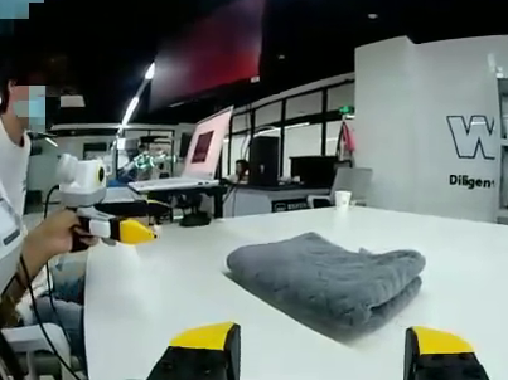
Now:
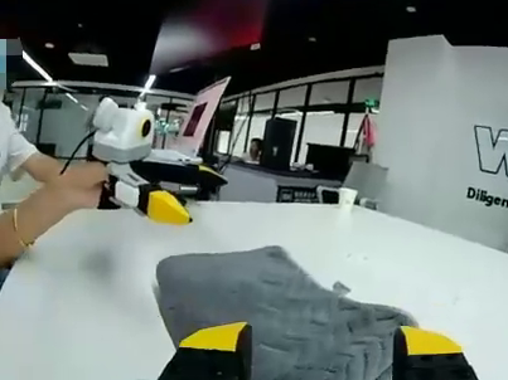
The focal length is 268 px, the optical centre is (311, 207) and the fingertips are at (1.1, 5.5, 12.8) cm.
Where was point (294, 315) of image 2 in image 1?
[341, 265]
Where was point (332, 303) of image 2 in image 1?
[363, 257]
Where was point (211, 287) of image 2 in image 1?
[277, 260]
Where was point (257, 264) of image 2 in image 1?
[302, 244]
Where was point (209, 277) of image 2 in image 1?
[273, 255]
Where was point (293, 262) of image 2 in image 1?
[326, 240]
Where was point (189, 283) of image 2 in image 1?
[261, 260]
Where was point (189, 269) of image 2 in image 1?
[255, 254]
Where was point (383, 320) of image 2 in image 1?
[403, 256]
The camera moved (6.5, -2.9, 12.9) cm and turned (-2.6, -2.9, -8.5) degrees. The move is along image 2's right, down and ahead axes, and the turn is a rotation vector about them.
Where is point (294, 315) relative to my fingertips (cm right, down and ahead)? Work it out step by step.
Same point in image 1: (341, 265)
Lens distortion: too large to triangulate
Depth ≈ 23.3 cm
Right of the camera ≈ -1.6 cm
Down from the camera ≈ 10.0 cm
Offset = (right, down, depth) − fingertips = (-1.6, 10.0, 23.3) − (1.1, 5.5, 12.8) = (-2.7, 4.5, 10.5) cm
Between the fingers? no
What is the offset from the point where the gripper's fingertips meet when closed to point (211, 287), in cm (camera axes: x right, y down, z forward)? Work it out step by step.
Same point in image 1: (277, 260)
Lens distortion: too large to triangulate
Depth ≈ 25.0 cm
Right of the camera ≈ -10.3 cm
Down from the camera ≈ 8.2 cm
Offset = (right, down, depth) − fingertips = (-10.3, 8.2, 25.0) − (1.1, 5.5, 12.8) = (-11.4, 2.7, 12.2) cm
Between the fingers? no
